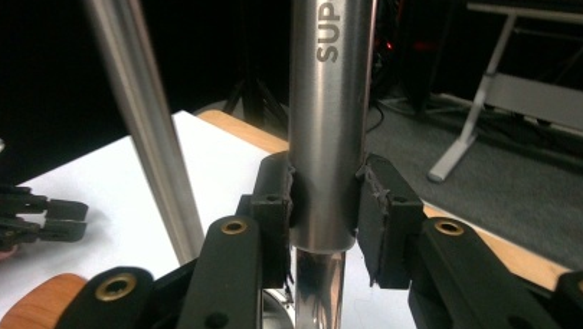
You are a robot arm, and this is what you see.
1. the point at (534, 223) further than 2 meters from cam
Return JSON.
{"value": false}
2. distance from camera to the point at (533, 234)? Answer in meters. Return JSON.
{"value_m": 1.2}
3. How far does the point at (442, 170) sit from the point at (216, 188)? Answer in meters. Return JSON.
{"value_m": 1.2}
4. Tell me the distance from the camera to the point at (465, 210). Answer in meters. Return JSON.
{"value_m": 1.3}
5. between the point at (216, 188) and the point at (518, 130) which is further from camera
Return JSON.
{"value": "point at (518, 130)"}
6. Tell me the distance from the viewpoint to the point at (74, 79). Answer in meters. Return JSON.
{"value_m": 1.2}
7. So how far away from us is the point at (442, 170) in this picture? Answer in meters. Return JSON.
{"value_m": 1.4}
